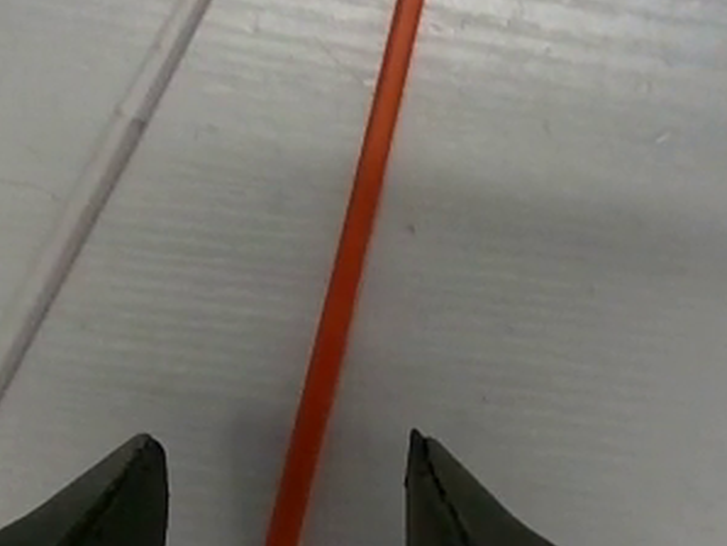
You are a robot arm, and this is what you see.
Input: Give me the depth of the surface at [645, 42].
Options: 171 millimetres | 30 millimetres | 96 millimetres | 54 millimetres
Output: 171 millimetres
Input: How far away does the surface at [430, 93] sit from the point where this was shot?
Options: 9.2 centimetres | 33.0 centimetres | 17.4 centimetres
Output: 17.4 centimetres
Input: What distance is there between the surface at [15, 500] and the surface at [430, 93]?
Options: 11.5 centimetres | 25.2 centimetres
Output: 11.5 centimetres
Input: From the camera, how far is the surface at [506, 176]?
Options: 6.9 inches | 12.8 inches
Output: 6.9 inches
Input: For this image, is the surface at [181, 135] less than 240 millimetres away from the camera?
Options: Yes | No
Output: Yes
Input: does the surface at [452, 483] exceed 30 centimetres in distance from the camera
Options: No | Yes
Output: No
